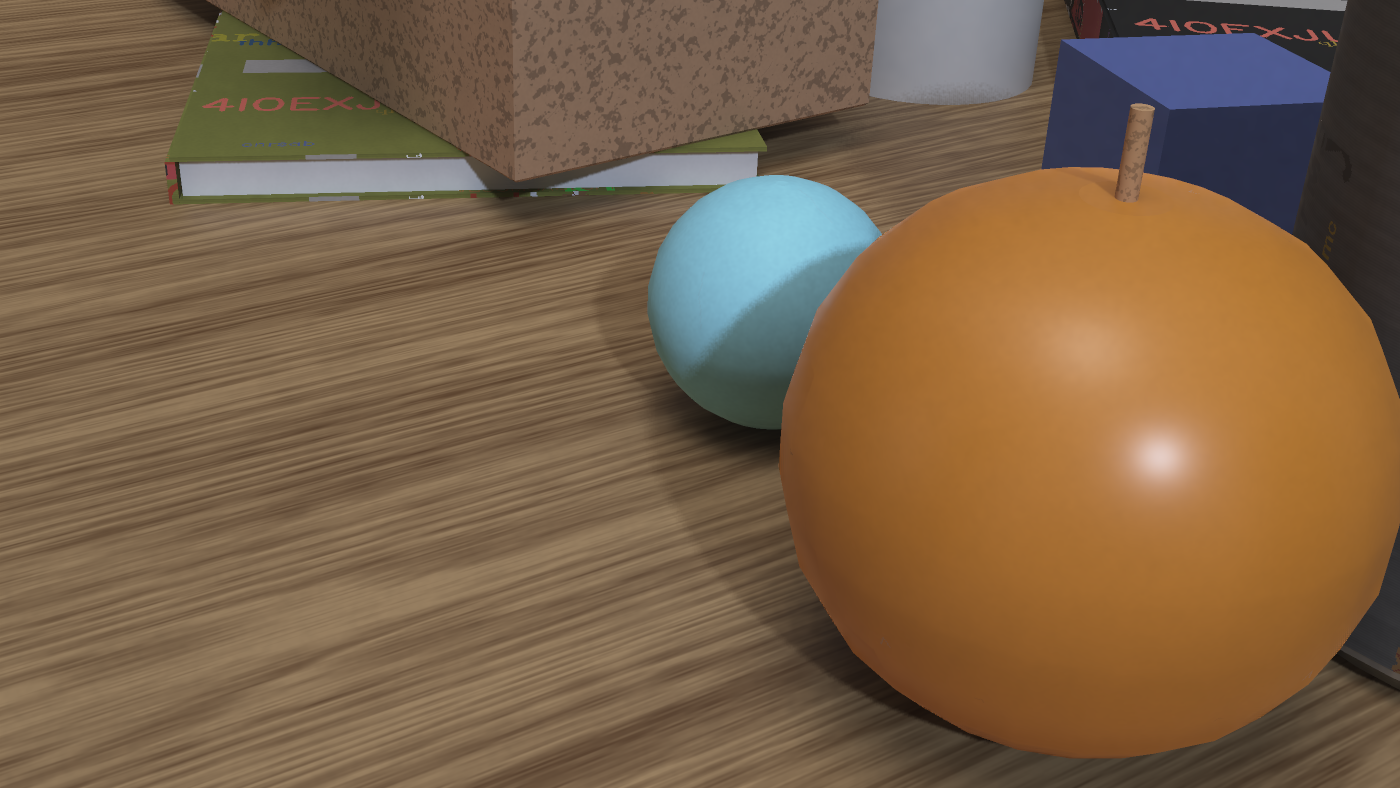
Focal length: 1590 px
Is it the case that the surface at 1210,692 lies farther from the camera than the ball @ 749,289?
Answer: No
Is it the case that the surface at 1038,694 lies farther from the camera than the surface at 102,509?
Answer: No
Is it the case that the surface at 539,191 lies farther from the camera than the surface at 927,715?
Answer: Yes
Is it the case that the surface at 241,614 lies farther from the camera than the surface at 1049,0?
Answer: No
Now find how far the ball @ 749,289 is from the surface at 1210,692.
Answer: Around 3.7 inches
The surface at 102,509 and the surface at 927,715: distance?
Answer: Around 4.7 inches
